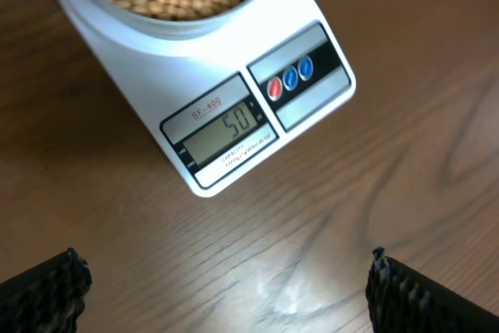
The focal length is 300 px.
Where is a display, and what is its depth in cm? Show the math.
Position in the image: (235, 123)
Opposite edges: (190, 154), (251, 113)
Size in pixels = √((251 − 190)² + (154 − 113)²) = 73 px
Actual size ≈ 5.1 cm
Depth = focal length × actual size ÷ size in pixels = 300 × 5.1 ÷ 73 = 21.0 cm
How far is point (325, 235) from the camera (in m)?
0.240
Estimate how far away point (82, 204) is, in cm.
20.7
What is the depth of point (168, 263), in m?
0.217
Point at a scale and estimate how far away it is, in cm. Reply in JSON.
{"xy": [229, 89], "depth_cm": 20.7}
